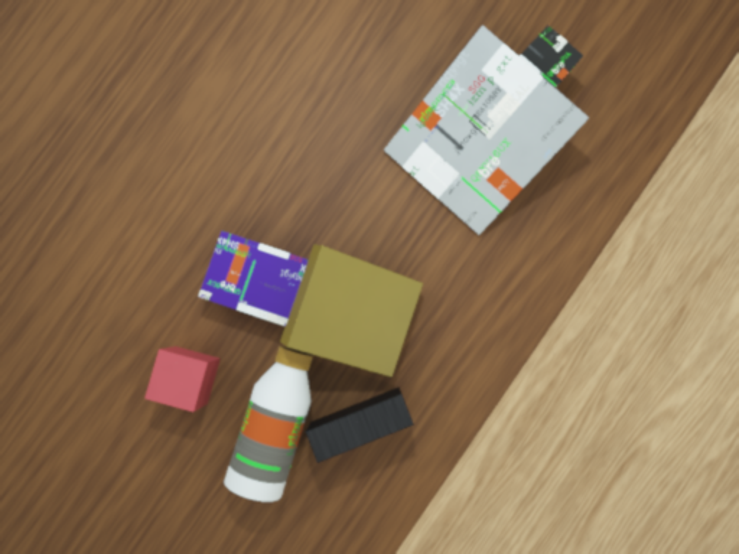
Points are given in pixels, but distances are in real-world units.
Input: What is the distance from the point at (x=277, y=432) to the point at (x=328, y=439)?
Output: 42 millimetres
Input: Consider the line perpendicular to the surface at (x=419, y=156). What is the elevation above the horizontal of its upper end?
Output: 65 degrees
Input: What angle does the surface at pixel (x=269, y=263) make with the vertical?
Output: 90 degrees
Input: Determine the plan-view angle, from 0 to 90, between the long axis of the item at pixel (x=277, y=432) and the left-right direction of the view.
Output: 73 degrees
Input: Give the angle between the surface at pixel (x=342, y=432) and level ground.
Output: 0 degrees
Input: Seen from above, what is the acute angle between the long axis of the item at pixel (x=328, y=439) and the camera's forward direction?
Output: 68 degrees
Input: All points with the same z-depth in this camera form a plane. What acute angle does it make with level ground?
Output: 3 degrees
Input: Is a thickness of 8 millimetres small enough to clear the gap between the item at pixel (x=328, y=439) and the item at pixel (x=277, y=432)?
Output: No
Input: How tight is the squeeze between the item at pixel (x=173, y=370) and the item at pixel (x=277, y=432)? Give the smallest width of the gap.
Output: 39 millimetres
